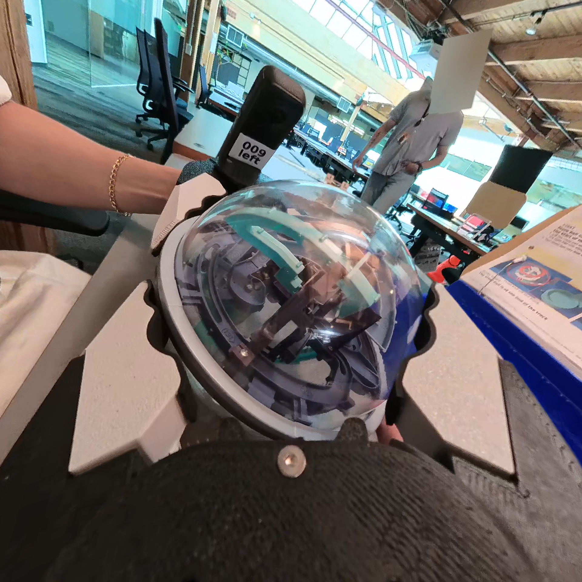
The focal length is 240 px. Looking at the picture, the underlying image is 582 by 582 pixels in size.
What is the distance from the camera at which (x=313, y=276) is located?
0.11 m

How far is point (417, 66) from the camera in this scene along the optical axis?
4.57m

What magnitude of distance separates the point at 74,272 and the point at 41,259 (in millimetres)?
34

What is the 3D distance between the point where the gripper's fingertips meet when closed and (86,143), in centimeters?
30.1

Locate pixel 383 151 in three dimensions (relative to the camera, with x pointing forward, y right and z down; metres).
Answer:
(2.480, 0.944, -1.415)

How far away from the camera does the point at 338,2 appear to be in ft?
15.81

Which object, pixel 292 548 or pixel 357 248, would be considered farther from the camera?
pixel 357 248

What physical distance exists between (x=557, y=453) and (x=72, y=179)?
405mm

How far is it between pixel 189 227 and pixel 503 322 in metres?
0.43

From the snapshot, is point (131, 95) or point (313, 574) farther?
point (131, 95)

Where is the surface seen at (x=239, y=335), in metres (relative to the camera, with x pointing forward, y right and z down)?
(0.103, -0.022, 0.019)

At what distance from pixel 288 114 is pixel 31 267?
30.7 cm

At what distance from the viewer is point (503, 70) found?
485.9 centimetres

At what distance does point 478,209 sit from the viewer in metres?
1.78

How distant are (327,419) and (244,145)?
0.24 metres

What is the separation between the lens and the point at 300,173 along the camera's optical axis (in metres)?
1.12

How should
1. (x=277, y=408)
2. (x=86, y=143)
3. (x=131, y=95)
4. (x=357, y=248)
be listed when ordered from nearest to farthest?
1. (x=277, y=408)
2. (x=357, y=248)
3. (x=86, y=143)
4. (x=131, y=95)

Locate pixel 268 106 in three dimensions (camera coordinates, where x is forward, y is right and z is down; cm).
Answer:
(20.4, -1.9, -15.4)

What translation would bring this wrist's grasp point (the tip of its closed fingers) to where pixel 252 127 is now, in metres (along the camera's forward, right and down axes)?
(0.066, -0.034, -0.132)

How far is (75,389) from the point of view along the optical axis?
67mm

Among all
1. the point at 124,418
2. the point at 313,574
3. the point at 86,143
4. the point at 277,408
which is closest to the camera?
the point at 313,574

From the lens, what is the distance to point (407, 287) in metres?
0.13

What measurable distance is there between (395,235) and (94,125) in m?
3.88

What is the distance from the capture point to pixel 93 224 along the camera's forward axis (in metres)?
0.36

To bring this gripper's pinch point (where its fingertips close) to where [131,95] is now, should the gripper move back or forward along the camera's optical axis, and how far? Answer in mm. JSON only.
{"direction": "forward", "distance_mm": 4460}

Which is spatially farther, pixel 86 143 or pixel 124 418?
pixel 86 143

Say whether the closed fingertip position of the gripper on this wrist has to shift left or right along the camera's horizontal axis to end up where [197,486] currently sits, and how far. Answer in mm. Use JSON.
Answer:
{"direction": "left", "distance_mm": 18}
